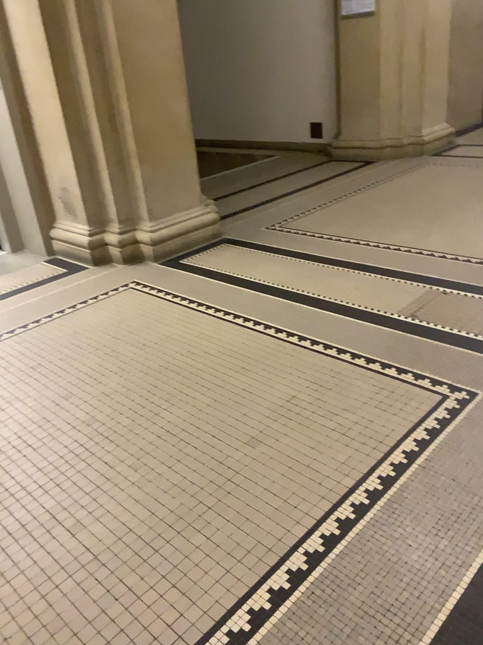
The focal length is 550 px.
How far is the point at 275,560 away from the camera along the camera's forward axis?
151cm

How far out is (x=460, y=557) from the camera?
155 centimetres

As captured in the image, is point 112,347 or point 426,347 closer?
point 426,347

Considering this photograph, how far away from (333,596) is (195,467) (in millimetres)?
699

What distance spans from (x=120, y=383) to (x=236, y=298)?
3.39ft

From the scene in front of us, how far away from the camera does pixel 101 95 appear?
3.82 m

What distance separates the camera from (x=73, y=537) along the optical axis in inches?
69.1

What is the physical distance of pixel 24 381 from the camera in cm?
269

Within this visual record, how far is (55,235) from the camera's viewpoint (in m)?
4.29

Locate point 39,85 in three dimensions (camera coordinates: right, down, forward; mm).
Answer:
(-1455, -1711, 3939)

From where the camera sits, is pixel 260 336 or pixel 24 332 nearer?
pixel 260 336

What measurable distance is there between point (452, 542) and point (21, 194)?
13.5 feet

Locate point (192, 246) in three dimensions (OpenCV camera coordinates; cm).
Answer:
(-38, -60, 429)

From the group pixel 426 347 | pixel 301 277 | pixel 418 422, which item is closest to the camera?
pixel 418 422

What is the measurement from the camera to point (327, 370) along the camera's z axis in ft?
8.20

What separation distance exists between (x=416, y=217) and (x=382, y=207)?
0.39 metres

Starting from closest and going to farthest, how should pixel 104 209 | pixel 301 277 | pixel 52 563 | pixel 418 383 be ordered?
1. pixel 52 563
2. pixel 418 383
3. pixel 301 277
4. pixel 104 209

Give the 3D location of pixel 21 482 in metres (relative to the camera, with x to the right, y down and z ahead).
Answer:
(-0.80, 0.58, 2.02)

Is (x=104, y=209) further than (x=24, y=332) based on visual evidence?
Yes

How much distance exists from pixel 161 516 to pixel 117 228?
281 centimetres

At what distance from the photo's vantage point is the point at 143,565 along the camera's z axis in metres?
1.63

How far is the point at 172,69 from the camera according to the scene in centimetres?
390

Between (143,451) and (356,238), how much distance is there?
2.59 metres
